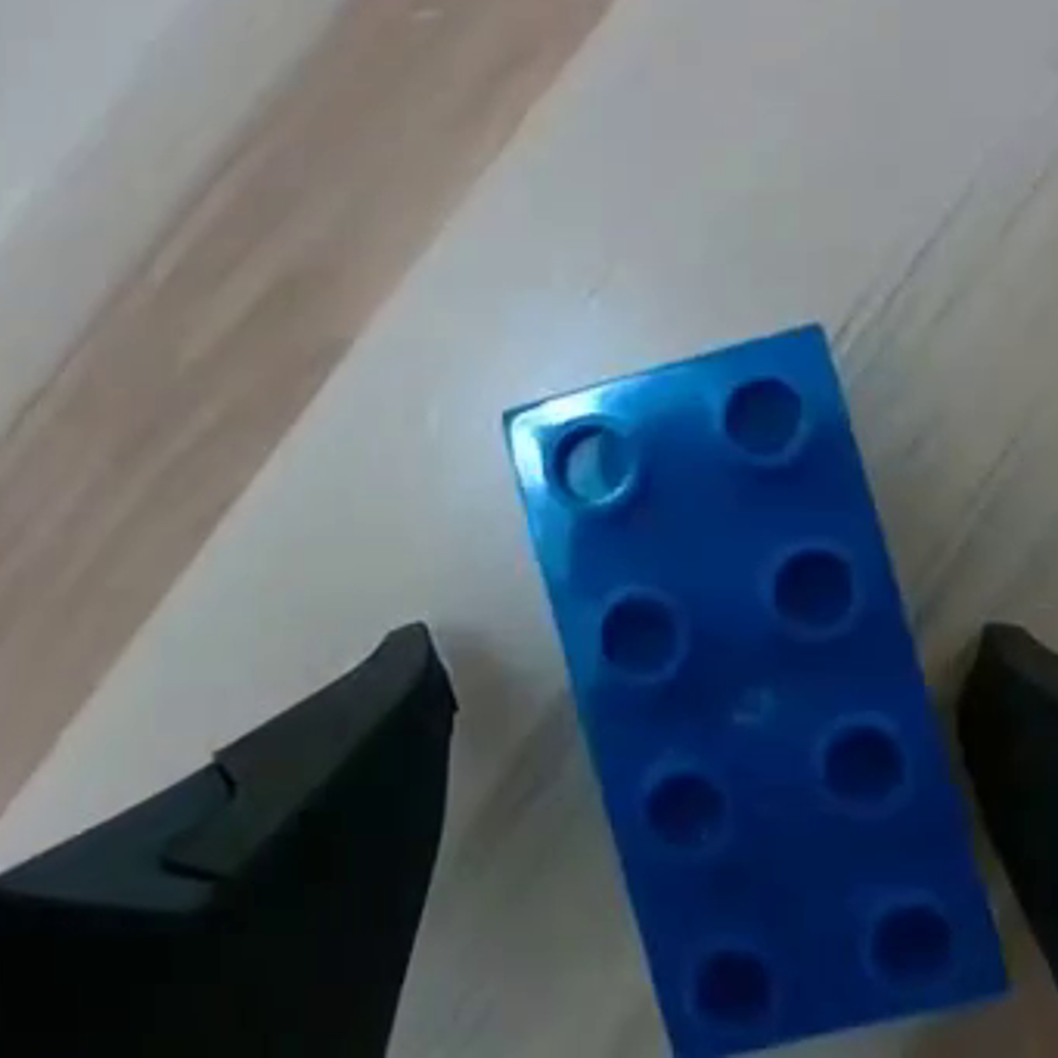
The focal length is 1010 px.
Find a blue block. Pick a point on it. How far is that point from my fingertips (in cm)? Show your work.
Where the fingertips would meet: at (704, 683), depth ~ 11.0 cm
Blue block: at (708, 541), depth ~ 8.6 cm
Ahead = object depth - fingertip depth = 8.6 - 11.0 = -2.4 cm
Right of the fingertips ~ -0.2 cm
Down from the fingertips ~ -1.6 cm
Total distance = sqrt(ahead**2 + right**2 + down**2) = sqrt((-2.4)**2 + (-0.2)**2 + (-1.6)**2) = 2.9 cm
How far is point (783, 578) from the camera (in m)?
0.085
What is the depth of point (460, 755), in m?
0.110
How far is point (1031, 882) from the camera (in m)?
0.091
